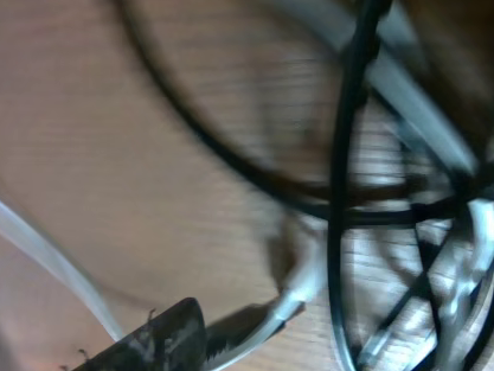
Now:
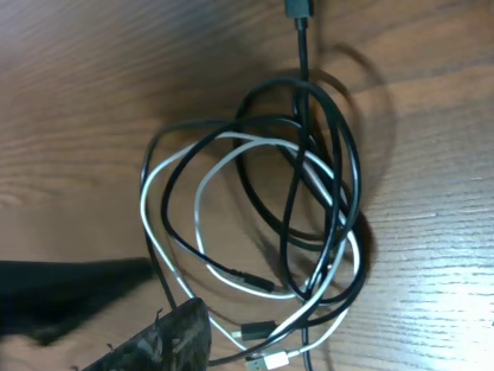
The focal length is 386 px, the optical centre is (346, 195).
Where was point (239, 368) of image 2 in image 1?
hidden
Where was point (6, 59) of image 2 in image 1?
out of view
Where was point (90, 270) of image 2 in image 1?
moved
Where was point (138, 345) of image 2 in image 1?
on the gripper
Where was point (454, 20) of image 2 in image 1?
out of view
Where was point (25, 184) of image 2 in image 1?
out of view
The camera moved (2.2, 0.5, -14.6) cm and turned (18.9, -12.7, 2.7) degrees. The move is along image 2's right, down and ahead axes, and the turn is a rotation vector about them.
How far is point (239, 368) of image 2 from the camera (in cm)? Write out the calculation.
Same point in image 1: hidden, so can't triangulate
Depth by eye ~ 32.9 cm
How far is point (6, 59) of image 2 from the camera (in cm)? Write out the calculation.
Same point in image 1: out of view, so can't triangulate
Depth by eye ~ 40.2 cm
